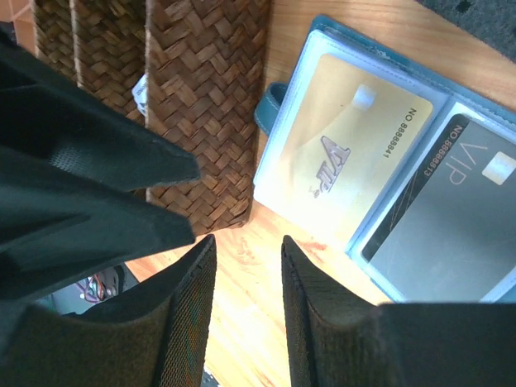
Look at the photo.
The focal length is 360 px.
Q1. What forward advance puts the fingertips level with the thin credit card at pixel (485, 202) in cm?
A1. The thin credit card at pixel (485, 202): 0.7cm.

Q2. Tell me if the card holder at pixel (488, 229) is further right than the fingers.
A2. Yes.

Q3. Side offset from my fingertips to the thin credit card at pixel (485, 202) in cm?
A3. That's 9.4cm right.

